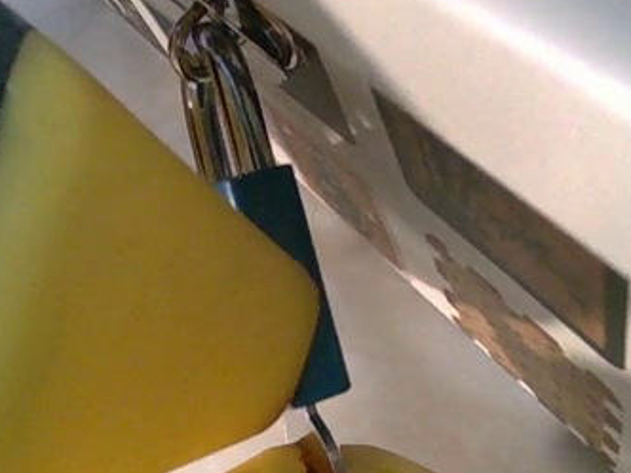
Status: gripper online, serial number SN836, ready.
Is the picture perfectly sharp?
No, it looks somewhat soft and grainy.
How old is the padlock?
I can't tell the padlock's age from a photo.
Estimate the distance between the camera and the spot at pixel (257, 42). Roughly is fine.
80 mm
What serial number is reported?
SN836
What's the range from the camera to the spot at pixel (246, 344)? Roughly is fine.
64 mm
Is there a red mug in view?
No, there is no red mug in view.
